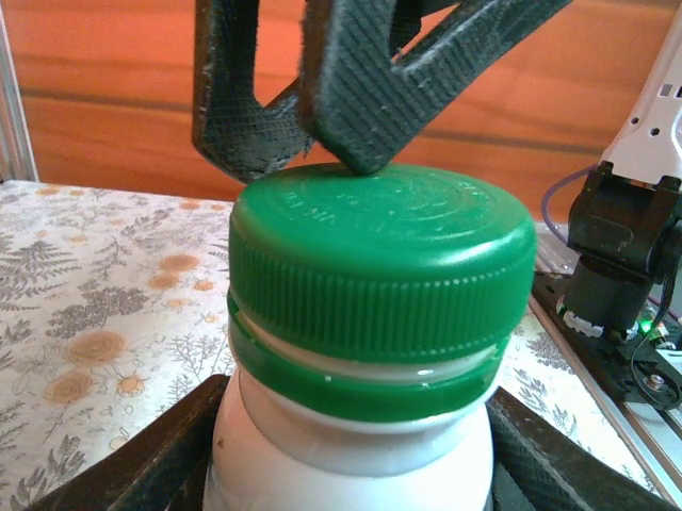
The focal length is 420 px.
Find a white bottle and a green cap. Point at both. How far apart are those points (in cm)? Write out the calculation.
White bottle: pixel (379, 290), depth: about 4.9 cm
Green cap: pixel (401, 265), depth: about 4.9 cm
Difference across the image: about 0.4 cm
Depth difference = 4.9 - 4.9 = 0.0 cm
Straight-line distance = sqrt(difference across the image^2 + depth difference^2) = sqrt(0.4^2 + 0.0^2) = 0.4 cm
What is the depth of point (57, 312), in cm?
34.6
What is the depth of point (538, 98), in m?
0.609
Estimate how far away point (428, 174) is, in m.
0.080
